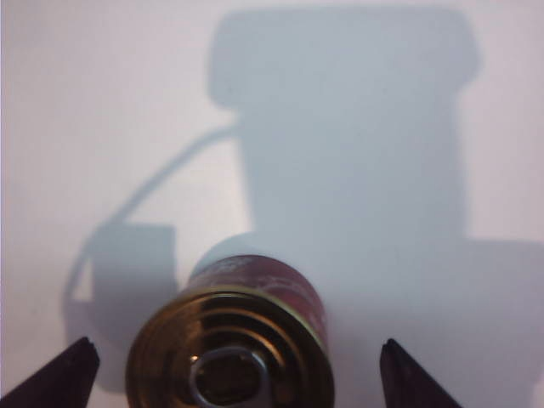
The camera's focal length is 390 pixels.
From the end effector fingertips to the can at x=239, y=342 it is 0.3 centimetres.
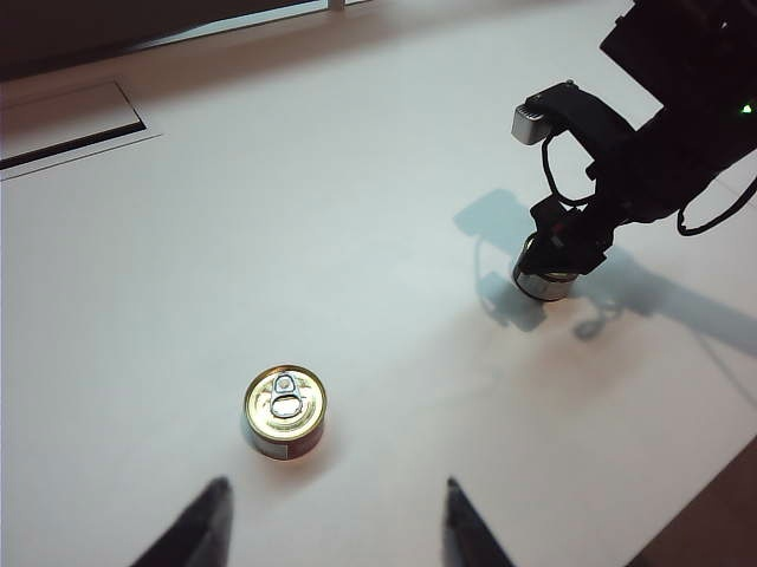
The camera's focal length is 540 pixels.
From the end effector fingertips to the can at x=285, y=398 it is 27.2 centimetres.
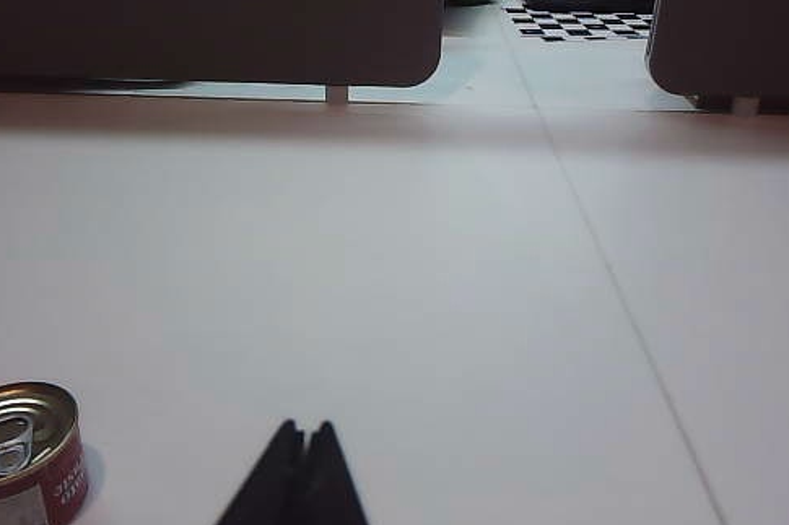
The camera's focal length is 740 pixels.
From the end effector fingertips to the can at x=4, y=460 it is 23.2 centimetres.
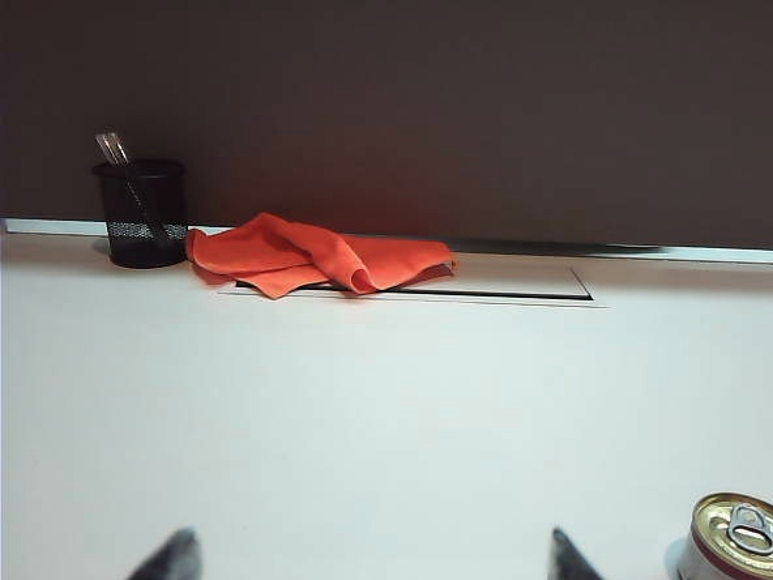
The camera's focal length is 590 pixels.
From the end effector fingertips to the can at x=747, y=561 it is 24.4 centimetres.
